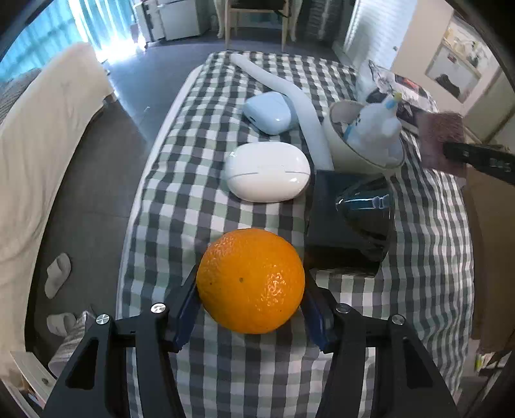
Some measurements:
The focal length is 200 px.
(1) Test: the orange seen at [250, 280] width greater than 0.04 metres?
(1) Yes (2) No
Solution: 1
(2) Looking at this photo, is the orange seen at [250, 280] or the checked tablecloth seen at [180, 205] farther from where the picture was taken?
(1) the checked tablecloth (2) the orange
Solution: 1
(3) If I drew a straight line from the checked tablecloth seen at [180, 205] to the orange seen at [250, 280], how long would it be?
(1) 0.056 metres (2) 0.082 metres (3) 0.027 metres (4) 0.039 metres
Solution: 2
